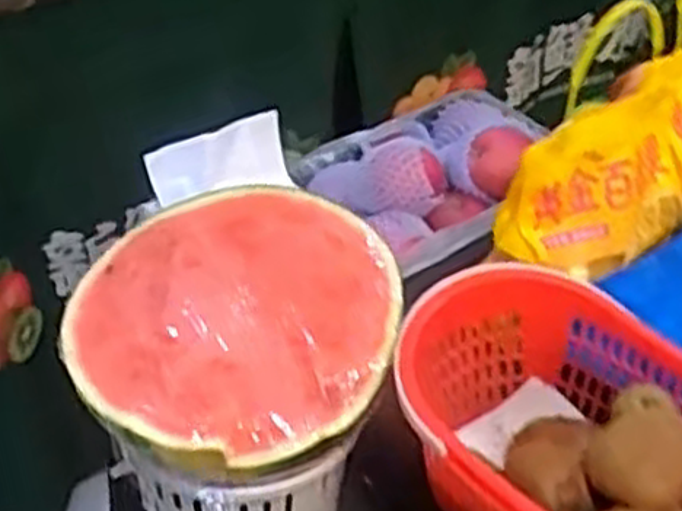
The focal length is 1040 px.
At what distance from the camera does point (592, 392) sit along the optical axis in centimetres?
78.2

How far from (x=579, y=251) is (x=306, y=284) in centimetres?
23.7

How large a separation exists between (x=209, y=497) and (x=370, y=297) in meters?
0.18

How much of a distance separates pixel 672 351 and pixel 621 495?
14.8 cm

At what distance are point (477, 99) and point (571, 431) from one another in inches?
21.92

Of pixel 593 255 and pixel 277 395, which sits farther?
pixel 593 255

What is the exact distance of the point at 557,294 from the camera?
2.607 ft

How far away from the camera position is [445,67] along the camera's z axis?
205.7 cm

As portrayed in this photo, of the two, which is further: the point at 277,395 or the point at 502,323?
the point at 502,323

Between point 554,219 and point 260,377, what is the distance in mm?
292

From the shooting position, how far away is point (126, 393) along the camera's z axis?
683mm

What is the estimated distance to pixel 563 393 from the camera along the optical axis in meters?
0.80

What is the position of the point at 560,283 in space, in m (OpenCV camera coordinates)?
(0.163, 0.021, 0.784)

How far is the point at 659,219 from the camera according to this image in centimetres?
87.1

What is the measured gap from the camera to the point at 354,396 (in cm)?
68.8

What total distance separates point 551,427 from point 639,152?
0.24 meters

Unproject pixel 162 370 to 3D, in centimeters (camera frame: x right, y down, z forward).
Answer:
(-11.9, 7.7, 68.8)

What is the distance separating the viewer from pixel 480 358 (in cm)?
79.2

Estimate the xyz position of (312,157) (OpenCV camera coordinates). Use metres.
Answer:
(-0.032, -0.108, 1.157)

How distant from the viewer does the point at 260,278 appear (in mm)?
726
